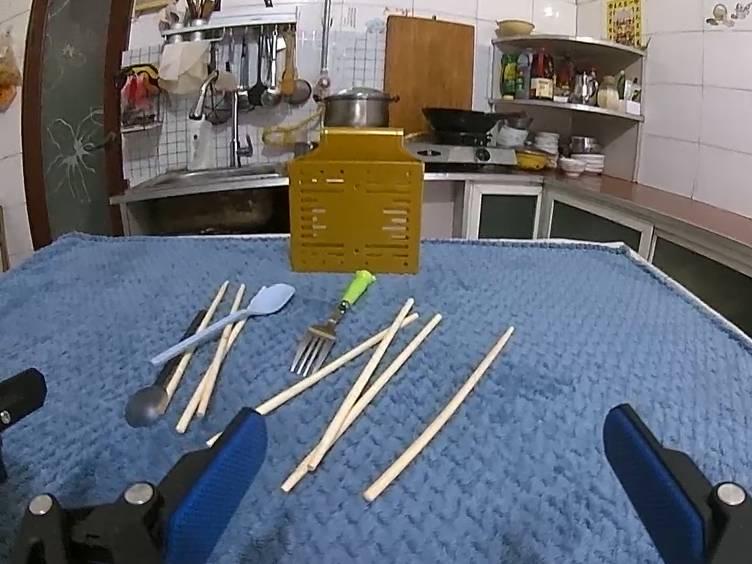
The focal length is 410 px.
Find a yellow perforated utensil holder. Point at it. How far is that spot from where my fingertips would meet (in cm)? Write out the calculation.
Where the fingertips would meet: pixel (436, 401), depth ≈ 12.9 cm
Yellow perforated utensil holder: pixel (356, 192), depth ≈ 43.2 cm
Ahead = object depth - fingertip depth = 43.2 - 12.9 = 30.3 cm
Right of the fingertips ≈ -8.4 cm
Down from the fingertips ≈ -14.1 cm
Distance = √(ahead² + right² + down²) = √(30.3² + (-8.4)² + (-14.1)²) = 34.5 cm
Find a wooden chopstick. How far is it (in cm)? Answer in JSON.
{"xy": [440, 420], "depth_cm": 24.0}
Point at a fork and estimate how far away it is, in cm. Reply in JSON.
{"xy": [316, 345], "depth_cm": 30.4}
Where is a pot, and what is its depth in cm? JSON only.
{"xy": [359, 106], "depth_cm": 131.1}
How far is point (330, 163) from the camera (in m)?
0.417
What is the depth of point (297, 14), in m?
1.403
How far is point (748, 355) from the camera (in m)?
0.318
